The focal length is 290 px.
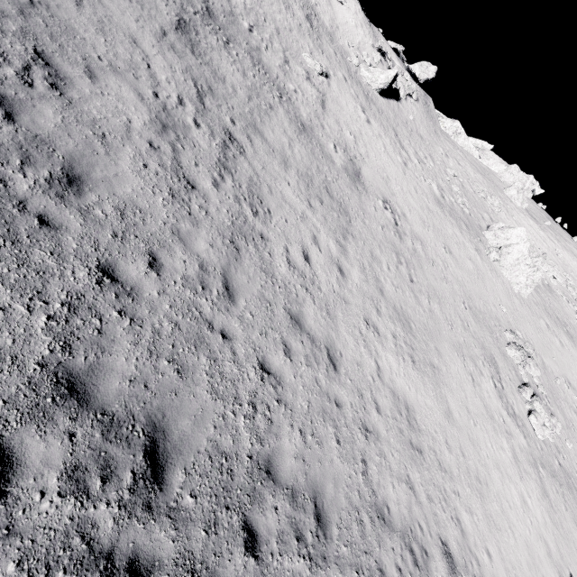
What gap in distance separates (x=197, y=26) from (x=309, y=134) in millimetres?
7037

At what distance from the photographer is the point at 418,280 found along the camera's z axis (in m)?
15.9

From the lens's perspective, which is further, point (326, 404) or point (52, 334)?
point (326, 404)

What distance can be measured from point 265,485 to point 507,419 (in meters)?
14.6

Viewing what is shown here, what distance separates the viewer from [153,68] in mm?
9898

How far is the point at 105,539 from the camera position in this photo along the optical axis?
398 cm

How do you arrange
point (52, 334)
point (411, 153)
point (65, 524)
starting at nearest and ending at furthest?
point (65, 524) → point (52, 334) → point (411, 153)

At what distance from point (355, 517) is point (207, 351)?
559cm

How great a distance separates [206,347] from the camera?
6.52 metres

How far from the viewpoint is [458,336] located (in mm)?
15586

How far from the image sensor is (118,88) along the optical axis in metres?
8.30

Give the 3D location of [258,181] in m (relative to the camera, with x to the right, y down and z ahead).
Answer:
(-1.17, -4.15, 11.20)

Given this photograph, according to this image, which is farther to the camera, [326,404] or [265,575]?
[326,404]

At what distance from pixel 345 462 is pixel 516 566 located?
8.99m

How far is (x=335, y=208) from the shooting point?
1427 centimetres

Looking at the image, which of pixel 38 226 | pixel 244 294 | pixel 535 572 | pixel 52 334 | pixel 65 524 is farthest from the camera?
pixel 535 572

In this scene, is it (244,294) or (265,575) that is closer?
(265,575)

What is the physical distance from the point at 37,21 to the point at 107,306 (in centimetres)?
792

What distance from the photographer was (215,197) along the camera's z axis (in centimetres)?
912

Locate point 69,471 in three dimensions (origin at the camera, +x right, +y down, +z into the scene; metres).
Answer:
(-3.06, 2.55, 4.04)

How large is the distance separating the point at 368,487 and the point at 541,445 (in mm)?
13607

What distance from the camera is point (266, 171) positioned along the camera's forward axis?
39.1 ft

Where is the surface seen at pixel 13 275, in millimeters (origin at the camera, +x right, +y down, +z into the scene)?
(-4368, -208, 4590)
